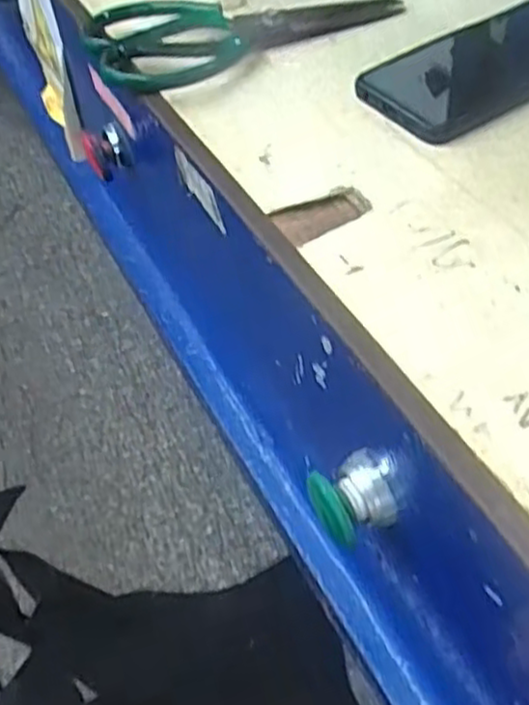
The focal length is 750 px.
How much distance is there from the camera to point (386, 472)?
1.130 ft

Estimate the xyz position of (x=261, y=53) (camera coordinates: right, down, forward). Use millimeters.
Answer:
(-2, -194, 479)

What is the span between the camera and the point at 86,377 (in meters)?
0.687

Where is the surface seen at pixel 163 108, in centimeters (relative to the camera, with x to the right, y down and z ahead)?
(-5.7, -13.8, 42.2)

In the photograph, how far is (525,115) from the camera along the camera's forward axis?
423 mm

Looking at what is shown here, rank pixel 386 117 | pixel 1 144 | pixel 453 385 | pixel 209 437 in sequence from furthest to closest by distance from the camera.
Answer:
1. pixel 1 144
2. pixel 209 437
3. pixel 386 117
4. pixel 453 385

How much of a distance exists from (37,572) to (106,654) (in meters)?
0.085

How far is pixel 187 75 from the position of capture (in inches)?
17.67

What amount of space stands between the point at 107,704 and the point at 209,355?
0.784 ft

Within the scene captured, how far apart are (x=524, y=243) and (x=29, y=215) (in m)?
0.632

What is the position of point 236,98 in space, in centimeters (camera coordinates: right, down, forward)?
(-1.8, -15.5, 45.4)

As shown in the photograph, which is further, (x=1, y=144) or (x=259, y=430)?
(x=1, y=144)

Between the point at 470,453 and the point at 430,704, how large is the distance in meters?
0.190

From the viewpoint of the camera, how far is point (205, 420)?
64.9 centimetres

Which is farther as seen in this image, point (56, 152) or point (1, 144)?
point (1, 144)

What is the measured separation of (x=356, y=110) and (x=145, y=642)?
378 mm

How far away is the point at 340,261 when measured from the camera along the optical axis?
354 millimetres

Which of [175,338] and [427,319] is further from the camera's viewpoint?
[175,338]

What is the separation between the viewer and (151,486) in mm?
618

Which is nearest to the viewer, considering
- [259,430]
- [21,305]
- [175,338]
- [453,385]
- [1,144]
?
[453,385]

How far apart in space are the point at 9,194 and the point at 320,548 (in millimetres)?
598

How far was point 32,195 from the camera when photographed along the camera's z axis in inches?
33.80

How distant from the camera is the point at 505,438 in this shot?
0.286 metres
